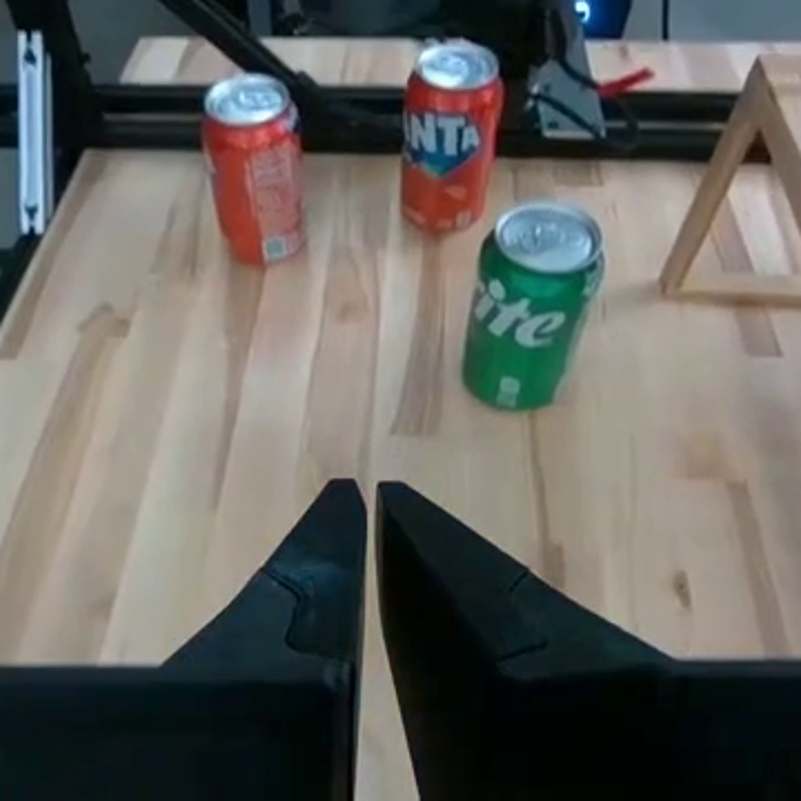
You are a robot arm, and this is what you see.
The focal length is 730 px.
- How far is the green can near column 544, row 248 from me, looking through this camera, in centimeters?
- Depth: 36.7 cm.
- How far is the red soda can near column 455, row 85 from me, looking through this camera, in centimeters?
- Depth: 45.9 cm.
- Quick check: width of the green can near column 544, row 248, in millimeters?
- It measures about 59 mm.
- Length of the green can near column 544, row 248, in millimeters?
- Estimated 122 mm.
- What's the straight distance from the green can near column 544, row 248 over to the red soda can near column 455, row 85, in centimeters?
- They're about 15.5 cm apart.
